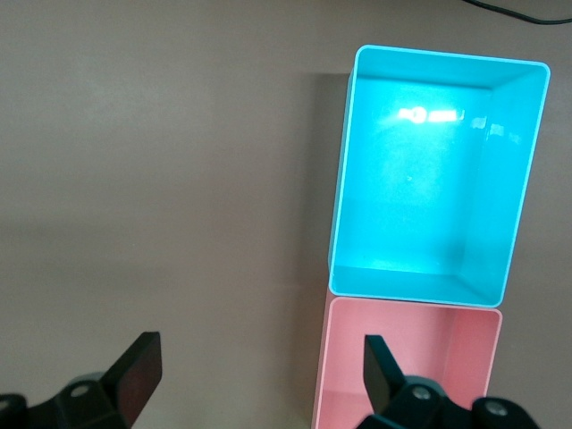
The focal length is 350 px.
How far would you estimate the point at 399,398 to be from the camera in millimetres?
103

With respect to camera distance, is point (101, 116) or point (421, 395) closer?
point (421, 395)

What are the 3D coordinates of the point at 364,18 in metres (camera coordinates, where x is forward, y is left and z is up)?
(0.499, -0.110, 0.288)

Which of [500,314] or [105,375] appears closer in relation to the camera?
[105,375]

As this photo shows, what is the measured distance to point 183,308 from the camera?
580mm

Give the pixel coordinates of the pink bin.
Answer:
[407, 366]

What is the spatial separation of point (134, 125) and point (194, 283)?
0.876ft

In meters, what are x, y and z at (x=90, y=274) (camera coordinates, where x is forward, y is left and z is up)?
(0.569, 0.327, -0.098)

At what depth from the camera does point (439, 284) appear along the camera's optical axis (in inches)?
20.86

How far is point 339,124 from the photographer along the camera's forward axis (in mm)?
527

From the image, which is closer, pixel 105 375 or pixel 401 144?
pixel 105 375

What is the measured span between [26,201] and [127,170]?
174mm

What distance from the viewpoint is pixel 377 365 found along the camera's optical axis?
0.124 metres

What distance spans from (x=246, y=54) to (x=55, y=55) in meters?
0.282

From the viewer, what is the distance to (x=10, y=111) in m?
0.522

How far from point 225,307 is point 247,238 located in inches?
4.92

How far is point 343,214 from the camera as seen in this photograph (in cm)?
55.3

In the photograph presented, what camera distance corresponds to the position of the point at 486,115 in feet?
1.728
